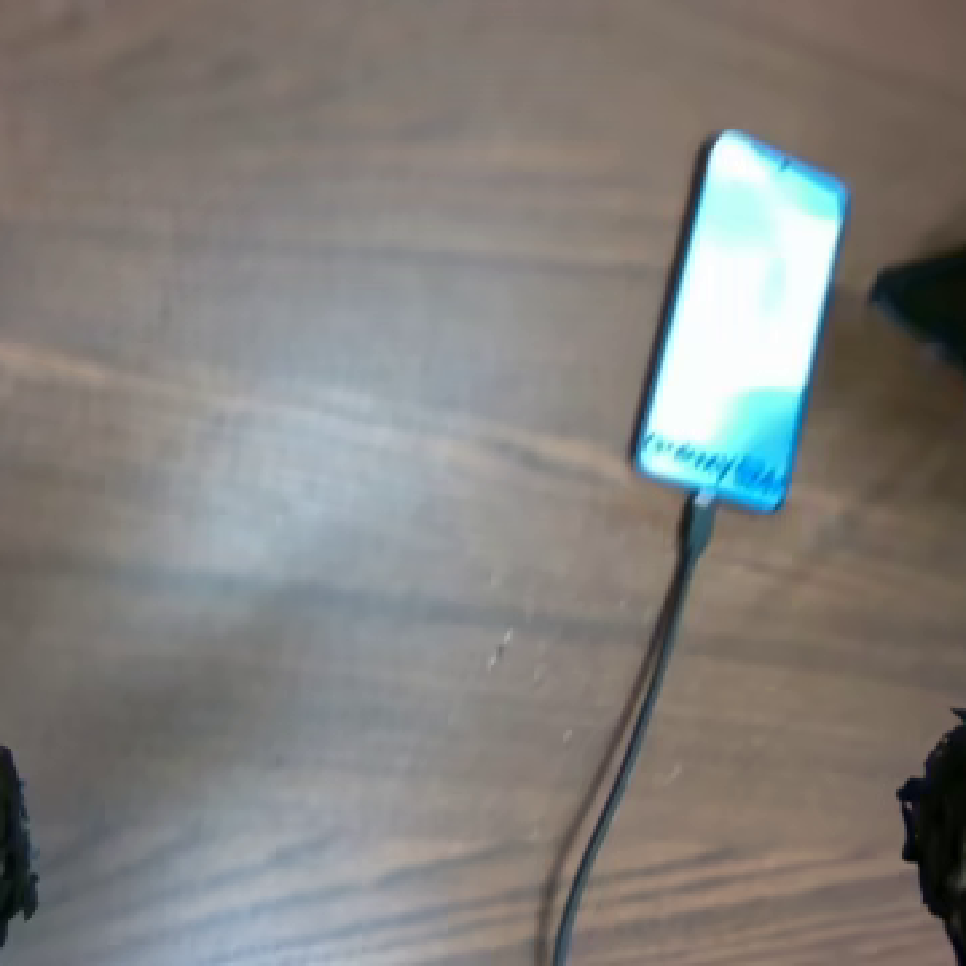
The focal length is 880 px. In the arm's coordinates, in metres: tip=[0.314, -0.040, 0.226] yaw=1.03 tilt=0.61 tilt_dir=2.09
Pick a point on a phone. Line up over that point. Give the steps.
Phone: at (760, 240)
Going straight down, the gripper lands at: (235, 616)
Error right in the image ≈ 0.220 m
Error up in the image ≈ 0.164 m
Image right, in the arm's axes = (cos(yaw), sin(yaw)) = (cos(1.03), sin(1.03)) = (0.515, 0.857)
Image up, in the arm's axes = (-sin(yaw), cos(yaw)) = (-0.857, 0.515)
Move = error right × image right + error up × image up = 0.220 × (0.515, 0.857) + 0.164 × (-0.857, 0.515) = (-0.027, 0.273) m
New position = tip + move = (0.314, -0.040) + (-0.027, 0.273) = (0.287, 0.233) m
Length of the move = √((-0.027)² + 0.273²) = 0.274 m
Lined up already (within 0.02 m)? 0.274 ≥ 0.02, so no
